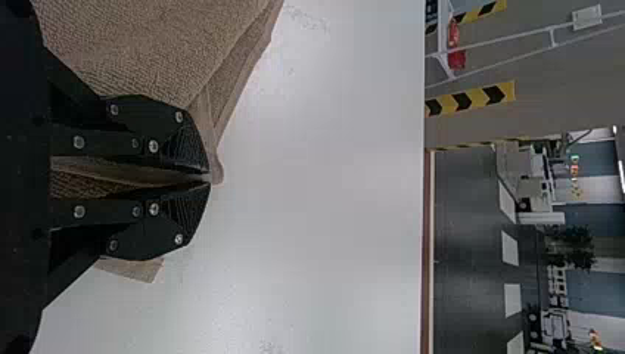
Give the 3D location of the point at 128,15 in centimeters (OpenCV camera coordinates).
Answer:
(-11.1, -9.4, 18.6)

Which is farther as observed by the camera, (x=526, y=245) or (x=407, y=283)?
(x=526, y=245)

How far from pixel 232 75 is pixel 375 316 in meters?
0.310

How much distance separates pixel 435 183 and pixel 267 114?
317.0 centimetres

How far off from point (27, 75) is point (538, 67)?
2.323 m

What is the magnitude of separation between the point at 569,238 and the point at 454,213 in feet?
35.622

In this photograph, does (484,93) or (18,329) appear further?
(484,93)

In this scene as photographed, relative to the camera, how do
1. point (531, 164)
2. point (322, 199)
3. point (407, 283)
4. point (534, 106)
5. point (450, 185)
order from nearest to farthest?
1. point (322, 199)
2. point (407, 283)
3. point (534, 106)
4. point (450, 185)
5. point (531, 164)

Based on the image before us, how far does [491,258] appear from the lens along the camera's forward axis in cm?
494.2

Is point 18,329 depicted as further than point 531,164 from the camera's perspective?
No

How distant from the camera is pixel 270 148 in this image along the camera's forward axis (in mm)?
268

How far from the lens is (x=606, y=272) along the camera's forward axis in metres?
10.807

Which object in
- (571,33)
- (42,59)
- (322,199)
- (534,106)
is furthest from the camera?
(534,106)

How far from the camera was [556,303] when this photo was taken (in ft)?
37.068

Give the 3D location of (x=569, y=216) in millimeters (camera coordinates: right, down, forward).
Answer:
(9033, 1447, 11341)

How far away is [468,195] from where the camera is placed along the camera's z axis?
4.135 meters

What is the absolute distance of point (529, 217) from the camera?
25.383ft

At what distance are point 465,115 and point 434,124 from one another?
241 mm

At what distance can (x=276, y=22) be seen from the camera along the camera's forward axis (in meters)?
0.287

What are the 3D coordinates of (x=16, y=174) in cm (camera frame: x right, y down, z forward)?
(-9.7, 0.0, 10.3)

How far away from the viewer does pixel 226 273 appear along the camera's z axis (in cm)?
22.3

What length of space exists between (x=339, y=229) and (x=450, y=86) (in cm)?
212.3

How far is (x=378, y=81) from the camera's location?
17.28 inches
